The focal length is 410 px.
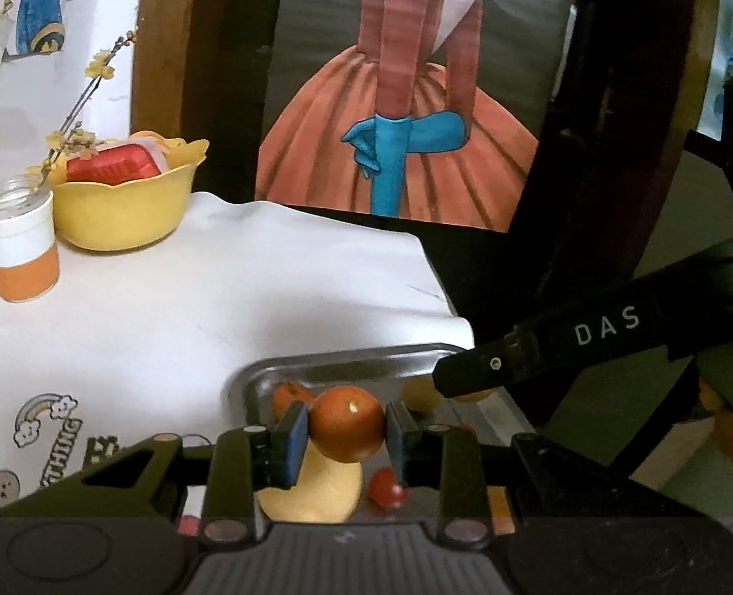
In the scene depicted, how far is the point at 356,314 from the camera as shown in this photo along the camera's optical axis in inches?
15.34

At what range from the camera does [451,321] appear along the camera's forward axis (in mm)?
397

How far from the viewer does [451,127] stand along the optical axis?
2.572ft

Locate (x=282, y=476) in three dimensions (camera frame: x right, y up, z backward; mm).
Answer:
(-22, -48, -102)

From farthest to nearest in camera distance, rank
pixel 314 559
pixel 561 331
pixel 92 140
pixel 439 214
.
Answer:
1. pixel 439 214
2. pixel 92 140
3. pixel 561 331
4. pixel 314 559

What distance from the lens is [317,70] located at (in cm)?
67.6

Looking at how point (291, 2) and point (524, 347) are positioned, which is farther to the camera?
point (291, 2)

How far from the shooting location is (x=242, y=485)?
0.071 meters

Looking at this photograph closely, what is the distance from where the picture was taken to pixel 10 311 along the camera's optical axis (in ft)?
0.914

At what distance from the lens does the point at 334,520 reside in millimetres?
183

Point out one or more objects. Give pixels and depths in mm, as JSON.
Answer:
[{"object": "steel tray", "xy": [343, 358], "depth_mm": 309}, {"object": "yellow fruit", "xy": [312, 488], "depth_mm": 181}]

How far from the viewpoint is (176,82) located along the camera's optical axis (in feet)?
1.509

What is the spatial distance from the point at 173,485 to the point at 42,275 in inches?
13.97

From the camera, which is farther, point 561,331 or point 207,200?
point 207,200

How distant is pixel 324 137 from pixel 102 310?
56.6 centimetres

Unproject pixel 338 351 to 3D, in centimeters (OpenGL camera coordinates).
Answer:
(-2.3, -4.5, -34.0)

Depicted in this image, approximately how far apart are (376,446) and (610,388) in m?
0.776

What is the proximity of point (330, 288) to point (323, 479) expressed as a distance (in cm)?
26.0
